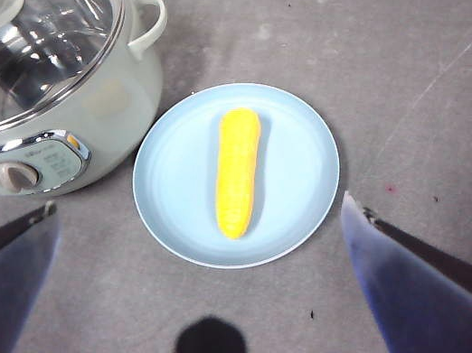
Q: To push the corn toward the lid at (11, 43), should I put my hand on the left or right side of the corn, as seen from the camera?
[A] left
[B] right
A: [B]
Q: Plotting raw top-origin pixel (x, y) centers on a standard y-up chart, which point sits nearer the chart's bottom, the lid or the corn?
[A] the corn
[B] the lid
A: [B]
Q: Which way, right or left, should a helper shove the lid, as seen by the camera, so the gap between it and the gripper shrinks?
[A] right
[B] left
A: [A]
